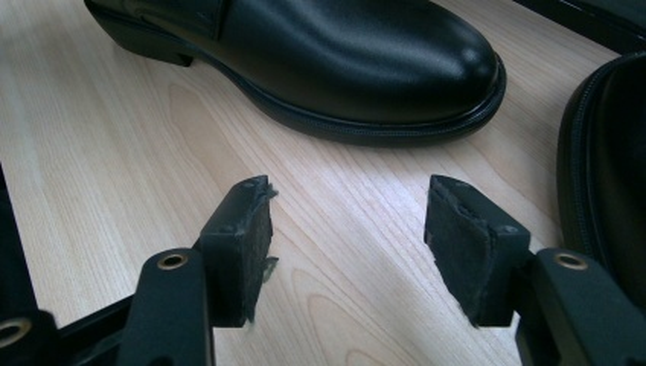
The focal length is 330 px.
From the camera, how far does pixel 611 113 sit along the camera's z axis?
0.431 feet

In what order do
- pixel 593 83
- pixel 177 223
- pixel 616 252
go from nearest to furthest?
pixel 616 252 → pixel 593 83 → pixel 177 223

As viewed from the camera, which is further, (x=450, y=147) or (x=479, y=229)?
(x=450, y=147)

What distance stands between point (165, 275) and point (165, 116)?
185mm

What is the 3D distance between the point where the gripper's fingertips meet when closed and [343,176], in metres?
0.069

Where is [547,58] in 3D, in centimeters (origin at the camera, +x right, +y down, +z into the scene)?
(12.9, -7.1, 18.8)

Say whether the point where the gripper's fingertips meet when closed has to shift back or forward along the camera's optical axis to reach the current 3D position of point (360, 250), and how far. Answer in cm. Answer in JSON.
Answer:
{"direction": "forward", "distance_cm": 5.1}

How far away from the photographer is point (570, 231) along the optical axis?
0.463 feet

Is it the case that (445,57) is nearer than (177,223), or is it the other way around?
(445,57)

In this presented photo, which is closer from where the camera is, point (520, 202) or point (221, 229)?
point (221, 229)

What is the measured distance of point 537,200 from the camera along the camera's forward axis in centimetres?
15.9

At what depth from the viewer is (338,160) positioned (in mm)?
185

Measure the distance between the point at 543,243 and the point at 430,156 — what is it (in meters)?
0.066

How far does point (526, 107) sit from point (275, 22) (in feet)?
0.457

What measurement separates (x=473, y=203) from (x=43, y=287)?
22.8cm

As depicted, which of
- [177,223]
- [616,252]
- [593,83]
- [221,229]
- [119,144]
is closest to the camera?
[221,229]

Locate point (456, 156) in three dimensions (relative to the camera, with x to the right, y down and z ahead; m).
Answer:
(0.071, -0.014, 0.175)

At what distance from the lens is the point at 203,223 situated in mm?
184

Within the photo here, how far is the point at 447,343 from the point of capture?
14.2cm

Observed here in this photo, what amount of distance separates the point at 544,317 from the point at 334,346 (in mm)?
105

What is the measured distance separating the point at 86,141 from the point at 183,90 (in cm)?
7.5

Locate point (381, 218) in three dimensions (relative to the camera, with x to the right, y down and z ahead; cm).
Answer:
(3.0, 1.8, 16.8)

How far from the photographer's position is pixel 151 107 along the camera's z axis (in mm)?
226

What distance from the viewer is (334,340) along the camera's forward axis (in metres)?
0.150

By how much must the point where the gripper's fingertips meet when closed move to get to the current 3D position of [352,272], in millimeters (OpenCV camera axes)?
(6, 37, 48)

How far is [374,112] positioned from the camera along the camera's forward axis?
0.157 metres

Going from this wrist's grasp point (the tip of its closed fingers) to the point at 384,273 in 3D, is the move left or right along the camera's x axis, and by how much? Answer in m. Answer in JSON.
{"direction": "right", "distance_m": 0.021}
